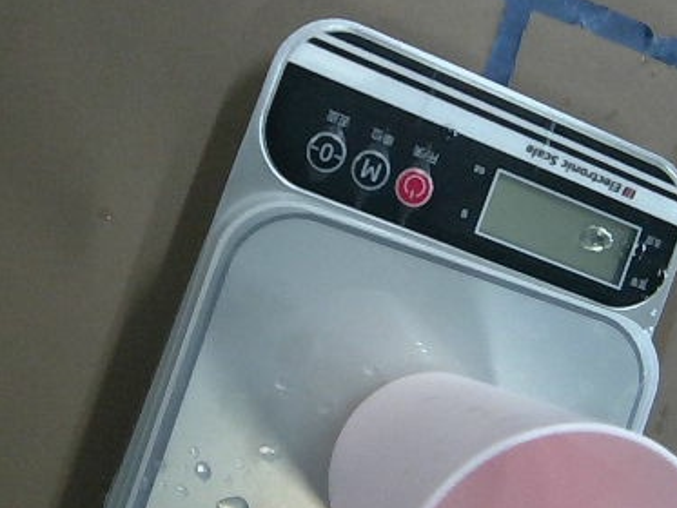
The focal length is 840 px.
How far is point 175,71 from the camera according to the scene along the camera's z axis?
0.26 meters

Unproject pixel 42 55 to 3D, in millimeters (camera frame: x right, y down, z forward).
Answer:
(-87, -58, 246)

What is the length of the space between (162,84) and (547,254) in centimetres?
13.1

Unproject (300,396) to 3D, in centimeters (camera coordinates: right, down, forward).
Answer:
(-1.1, 4.0, 24.2)

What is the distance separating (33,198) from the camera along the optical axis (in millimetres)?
251

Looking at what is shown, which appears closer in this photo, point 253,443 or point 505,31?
point 253,443

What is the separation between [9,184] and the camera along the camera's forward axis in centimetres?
24.9

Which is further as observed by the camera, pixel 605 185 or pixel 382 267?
pixel 605 185

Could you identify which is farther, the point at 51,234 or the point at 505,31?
the point at 505,31

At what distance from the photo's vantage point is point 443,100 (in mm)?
255

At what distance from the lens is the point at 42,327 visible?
256mm

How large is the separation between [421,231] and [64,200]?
10.8 centimetres

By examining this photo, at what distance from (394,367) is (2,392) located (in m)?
0.12

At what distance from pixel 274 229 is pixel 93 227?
60mm

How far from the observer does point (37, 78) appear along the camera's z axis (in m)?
0.25

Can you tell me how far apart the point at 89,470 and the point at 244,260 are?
0.09 m

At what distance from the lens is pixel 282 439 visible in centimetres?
24.2

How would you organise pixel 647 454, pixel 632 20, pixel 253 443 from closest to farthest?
pixel 647 454 < pixel 253 443 < pixel 632 20

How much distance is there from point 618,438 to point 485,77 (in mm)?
140

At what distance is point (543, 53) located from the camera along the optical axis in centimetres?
28.0

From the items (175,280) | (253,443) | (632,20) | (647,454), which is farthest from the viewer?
(632,20)

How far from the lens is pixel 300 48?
24.5 cm

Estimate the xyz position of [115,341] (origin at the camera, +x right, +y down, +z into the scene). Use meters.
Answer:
(-0.068, 0.027, 0.261)
